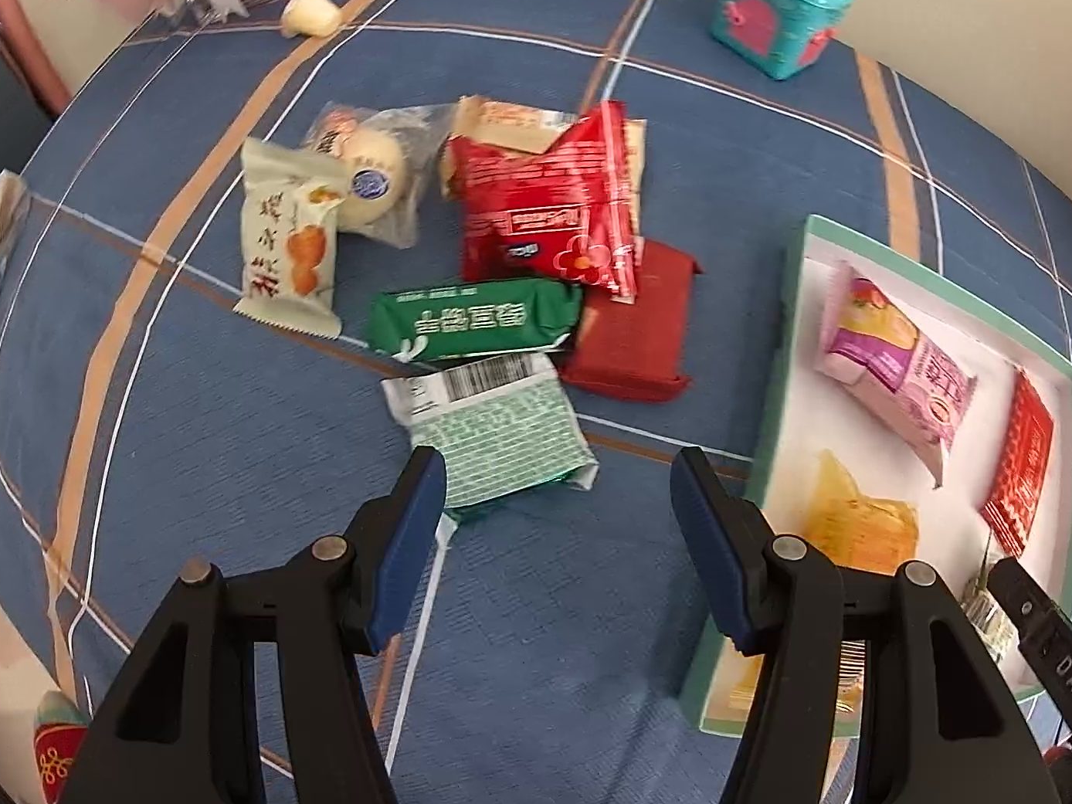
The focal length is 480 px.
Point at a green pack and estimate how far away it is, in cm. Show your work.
Pixel: (507, 315)
Edges: (369, 328), (579, 310)
Size in the image = sqrt((579 - 369)^2 + (328 - 310)^2) = 211 px
True size ≈ 7.6 cm
Distance from the camera = focal length * true size / size in the image = 480 * 7.6 / 211 = 17.3 cm
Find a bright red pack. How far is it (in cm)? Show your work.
Pixel: (554, 210)
Edges: (466, 215), (630, 200)
Size in the image = sqrt((630 - 466)^2 + (215 - 200)^2) = 165 px
True size ≈ 6.2 cm
Distance from the camera = focal length * true size / size in the image = 480 * 6.2 / 165 = 18.0 cm
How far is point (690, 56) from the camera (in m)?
0.28
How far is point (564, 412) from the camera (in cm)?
16.9
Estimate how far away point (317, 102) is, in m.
0.25
